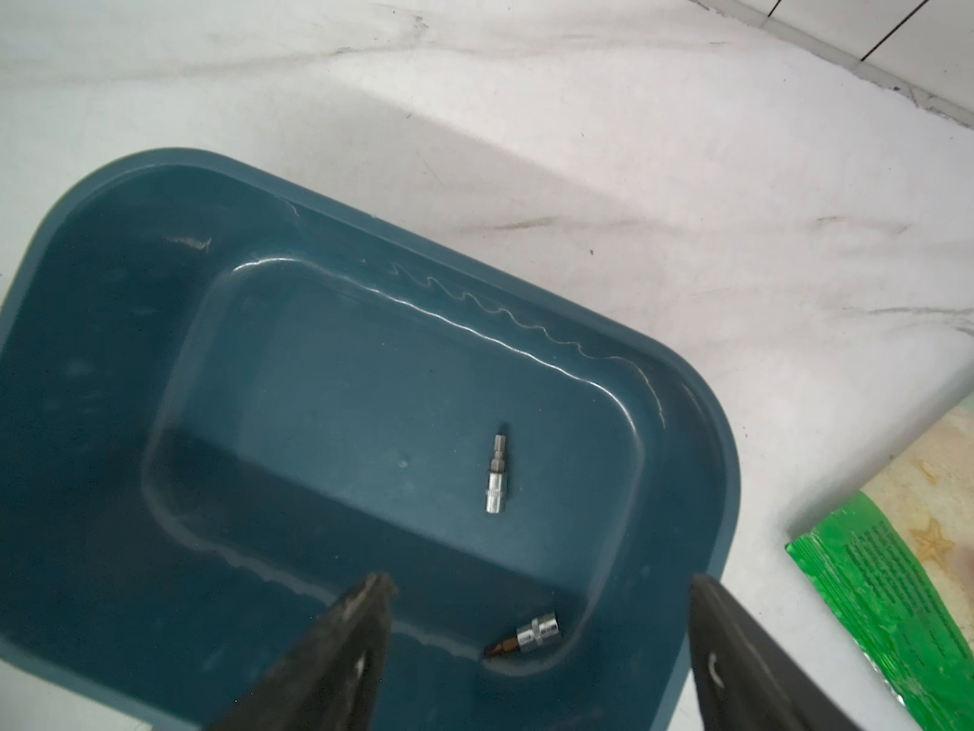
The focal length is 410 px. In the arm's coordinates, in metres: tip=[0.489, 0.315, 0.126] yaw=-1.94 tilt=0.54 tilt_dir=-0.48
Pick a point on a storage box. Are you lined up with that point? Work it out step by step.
Storage box: pixel (94, 316)
Where the gripper would land: (528, 495)
Offset right in the picture ≈ -0.166 m
Offset up in the picture ≈ 0.071 m
Picture right, in the arm's axes = (cos(yaw), sin(yaw)) = (cos(-1.94), sin(-1.94)) = (-0.361, -0.933)
Picture up, in the arm's axes = (-sin(yaw), cos(yaw)) = (0.933, -0.361)
Move = offset right × picture right + offset up × picture up = -0.166 × (-0.361, -0.933) + 0.071 × (0.933, -0.361) = (0.126, 0.129) m
Goal = tip + move = (0.489, 0.315) + (0.126, 0.129) = (0.615, 0.444) m
Length of the move = √(0.126² + 0.129²) = 0.180 m
Lined up (within 0.02 m)? 0.180 ≥ 0.02, so no
